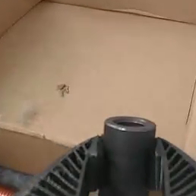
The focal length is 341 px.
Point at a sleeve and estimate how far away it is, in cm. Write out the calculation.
Pixel: (126, 185)
Endpoints: (105, 170), (153, 174)
Span in the image = √((153 - 105)² + (174 - 170)²) = 48 px
Actual span ≈ 1.6 cm
Distance = focal length · actual span / span in the image = 341 · 1.6 / 48 = 11.4 cm
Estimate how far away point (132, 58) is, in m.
0.235
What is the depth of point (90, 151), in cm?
11.0
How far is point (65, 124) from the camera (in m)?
0.192
